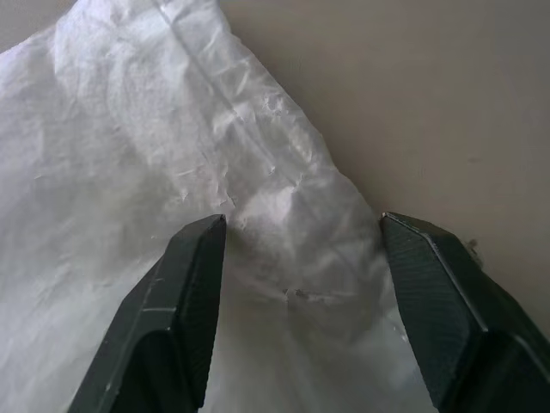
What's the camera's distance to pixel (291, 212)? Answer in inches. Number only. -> 3.7
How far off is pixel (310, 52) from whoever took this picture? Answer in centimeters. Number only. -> 11.7
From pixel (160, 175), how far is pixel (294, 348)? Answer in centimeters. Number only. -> 6.3
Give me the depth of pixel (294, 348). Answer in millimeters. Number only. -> 93
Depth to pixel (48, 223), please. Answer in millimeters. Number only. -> 92
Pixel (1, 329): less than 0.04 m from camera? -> no
